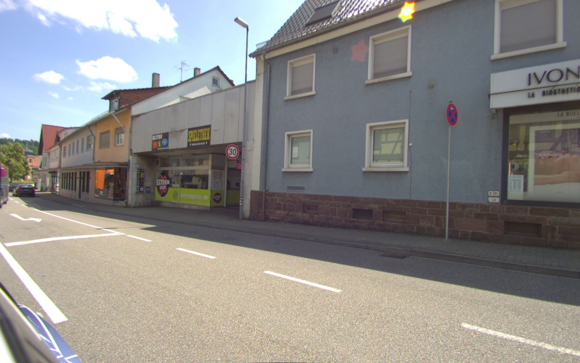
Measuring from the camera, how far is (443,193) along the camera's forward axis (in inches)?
319

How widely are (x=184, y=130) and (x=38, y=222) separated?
7492mm

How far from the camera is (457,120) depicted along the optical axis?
781cm

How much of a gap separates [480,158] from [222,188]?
13229mm

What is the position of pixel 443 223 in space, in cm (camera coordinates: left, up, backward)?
(-422, -112, -806)

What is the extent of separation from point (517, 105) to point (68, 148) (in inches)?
1684

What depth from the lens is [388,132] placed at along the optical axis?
9346 mm

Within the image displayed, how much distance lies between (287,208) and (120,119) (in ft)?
56.5

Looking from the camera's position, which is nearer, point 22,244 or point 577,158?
point 577,158

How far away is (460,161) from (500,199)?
125 cm

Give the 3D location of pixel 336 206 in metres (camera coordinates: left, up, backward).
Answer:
(-1.72, -0.83, -10.08)

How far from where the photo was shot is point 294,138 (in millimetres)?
11654

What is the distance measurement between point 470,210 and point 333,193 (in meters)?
4.00

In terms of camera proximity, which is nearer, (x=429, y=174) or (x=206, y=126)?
(x=429, y=174)

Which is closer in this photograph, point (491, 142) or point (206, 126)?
point (491, 142)

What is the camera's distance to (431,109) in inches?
327

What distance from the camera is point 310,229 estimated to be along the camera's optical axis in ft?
31.9

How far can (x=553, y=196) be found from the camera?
6743mm

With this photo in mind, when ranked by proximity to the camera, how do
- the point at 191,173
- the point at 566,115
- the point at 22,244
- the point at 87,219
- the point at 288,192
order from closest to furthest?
the point at 566,115 < the point at 22,244 < the point at 288,192 < the point at 87,219 < the point at 191,173

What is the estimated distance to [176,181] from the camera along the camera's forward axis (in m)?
19.6

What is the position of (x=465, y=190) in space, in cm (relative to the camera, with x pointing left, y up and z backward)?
(-465, -26, -779)

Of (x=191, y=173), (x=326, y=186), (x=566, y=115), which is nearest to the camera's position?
(x=566, y=115)

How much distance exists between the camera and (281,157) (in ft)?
38.4
